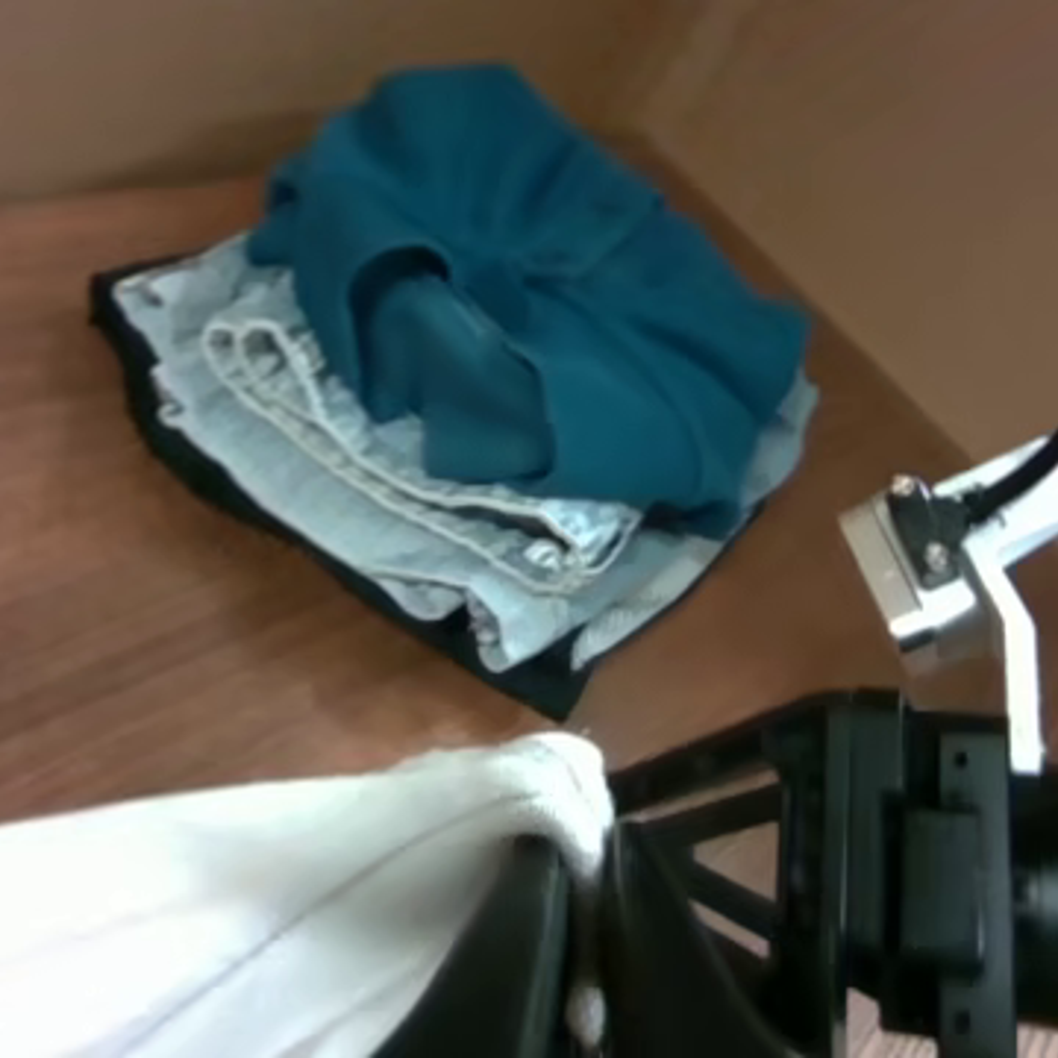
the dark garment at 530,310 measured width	22.3cm.
